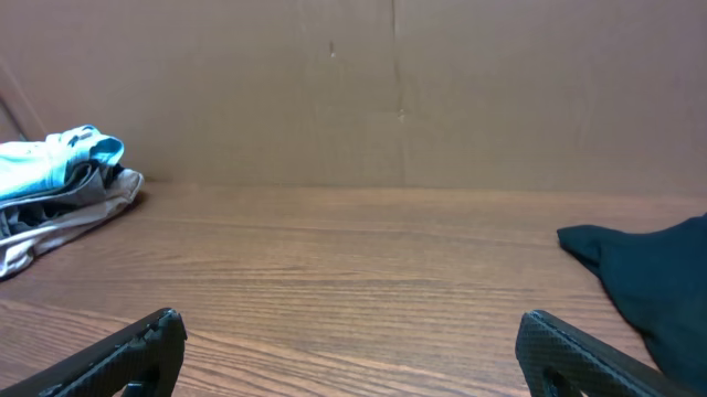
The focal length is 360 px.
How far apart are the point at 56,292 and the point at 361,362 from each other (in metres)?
0.41

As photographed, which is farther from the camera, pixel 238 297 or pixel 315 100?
pixel 315 100

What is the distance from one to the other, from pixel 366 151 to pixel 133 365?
0.57 meters

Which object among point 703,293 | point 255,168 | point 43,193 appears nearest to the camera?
point 703,293

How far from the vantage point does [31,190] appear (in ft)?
1.73

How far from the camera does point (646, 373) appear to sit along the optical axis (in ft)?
0.20

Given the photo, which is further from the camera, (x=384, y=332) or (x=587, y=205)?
(x=587, y=205)

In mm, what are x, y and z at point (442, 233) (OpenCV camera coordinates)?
(126, 50, 490)

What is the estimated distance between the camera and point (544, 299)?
358 mm

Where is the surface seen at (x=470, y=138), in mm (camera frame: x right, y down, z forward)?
(190, -93, 569)

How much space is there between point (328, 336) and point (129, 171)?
53.2cm

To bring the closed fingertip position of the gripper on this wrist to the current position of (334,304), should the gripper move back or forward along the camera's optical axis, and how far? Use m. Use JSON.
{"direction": "forward", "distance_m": 0.287}

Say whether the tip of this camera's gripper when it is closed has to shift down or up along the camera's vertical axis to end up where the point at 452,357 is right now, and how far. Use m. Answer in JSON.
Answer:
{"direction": "down", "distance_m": 0.104}

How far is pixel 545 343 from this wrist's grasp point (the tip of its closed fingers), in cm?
4.7

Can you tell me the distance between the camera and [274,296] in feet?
1.33

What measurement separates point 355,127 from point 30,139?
811mm

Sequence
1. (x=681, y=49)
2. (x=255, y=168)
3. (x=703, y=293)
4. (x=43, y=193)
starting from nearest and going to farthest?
(x=703, y=293), (x=681, y=49), (x=43, y=193), (x=255, y=168)

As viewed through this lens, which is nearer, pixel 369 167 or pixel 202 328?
pixel 202 328

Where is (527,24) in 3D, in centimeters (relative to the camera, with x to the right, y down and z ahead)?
(23.9, -23.2, 47.9)

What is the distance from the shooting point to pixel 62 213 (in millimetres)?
563

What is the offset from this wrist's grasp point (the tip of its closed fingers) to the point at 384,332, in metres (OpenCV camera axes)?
(0.033, 0.094, 0.245)

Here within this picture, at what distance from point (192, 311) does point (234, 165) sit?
1.253ft

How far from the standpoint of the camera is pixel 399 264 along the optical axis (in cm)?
43.7

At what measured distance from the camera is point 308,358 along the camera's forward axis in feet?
1.05

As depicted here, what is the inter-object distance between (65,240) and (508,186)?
0.72 m

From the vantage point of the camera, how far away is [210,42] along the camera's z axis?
0.61m

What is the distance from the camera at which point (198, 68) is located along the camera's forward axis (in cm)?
63.9
